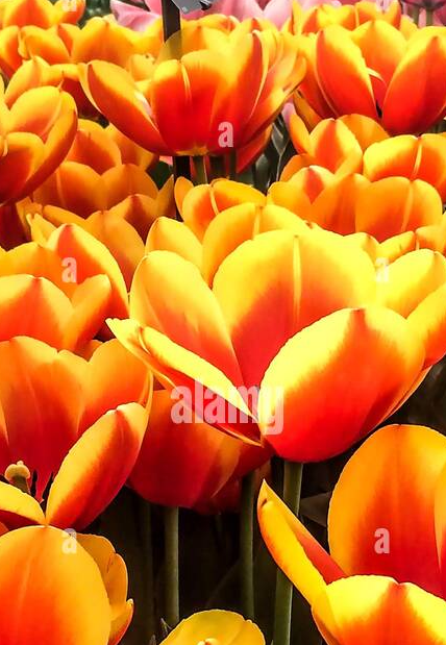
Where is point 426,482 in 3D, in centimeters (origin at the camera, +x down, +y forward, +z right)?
(5, 37, 6)

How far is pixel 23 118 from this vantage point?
738 mm

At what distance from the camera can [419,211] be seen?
63 centimetres

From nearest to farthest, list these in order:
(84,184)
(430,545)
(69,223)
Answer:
(430,545), (69,223), (84,184)

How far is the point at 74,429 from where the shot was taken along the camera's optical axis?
0.46 m

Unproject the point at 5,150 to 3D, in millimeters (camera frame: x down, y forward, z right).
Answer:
(-92, 712, -117)

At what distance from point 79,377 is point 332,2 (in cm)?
120

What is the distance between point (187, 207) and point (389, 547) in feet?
0.86

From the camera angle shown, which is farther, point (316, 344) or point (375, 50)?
point (375, 50)

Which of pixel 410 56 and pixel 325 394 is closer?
pixel 325 394

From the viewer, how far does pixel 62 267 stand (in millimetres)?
541

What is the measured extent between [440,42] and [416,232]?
0.36 m

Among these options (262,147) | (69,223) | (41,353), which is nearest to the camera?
(41,353)

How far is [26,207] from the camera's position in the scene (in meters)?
0.77

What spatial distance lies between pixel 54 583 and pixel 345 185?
347 mm

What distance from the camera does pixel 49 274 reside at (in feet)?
1.76

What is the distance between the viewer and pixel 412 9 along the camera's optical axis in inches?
74.2

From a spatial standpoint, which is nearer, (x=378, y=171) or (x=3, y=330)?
(x=3, y=330)

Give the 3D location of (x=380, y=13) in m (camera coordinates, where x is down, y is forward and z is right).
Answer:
(-0.27, 1.16, 0.14)

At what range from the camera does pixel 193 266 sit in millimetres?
450

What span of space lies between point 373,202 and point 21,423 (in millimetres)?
243

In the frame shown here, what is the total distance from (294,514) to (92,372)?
0.10 meters

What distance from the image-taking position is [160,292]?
1.44ft
